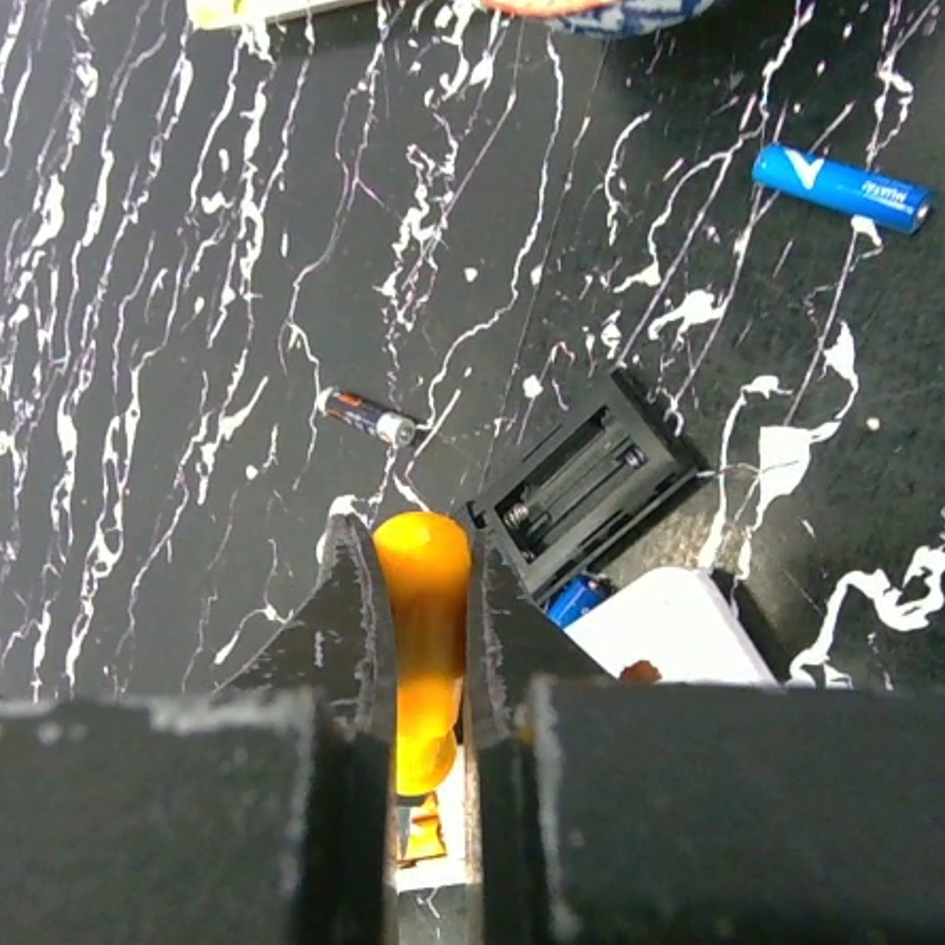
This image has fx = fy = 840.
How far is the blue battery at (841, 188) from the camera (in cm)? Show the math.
True size ≈ 4.4 cm
Endpoints: (754, 162), (926, 214)
Size in the image = sqrt((926 - 754)^2 + (214 - 162)^2) = 180 px
Depth = focal length * true size / size in the image = 840 * 4.4 / 180 = 20.5 cm
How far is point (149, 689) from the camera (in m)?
0.366
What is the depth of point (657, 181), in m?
0.243
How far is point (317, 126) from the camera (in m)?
0.343
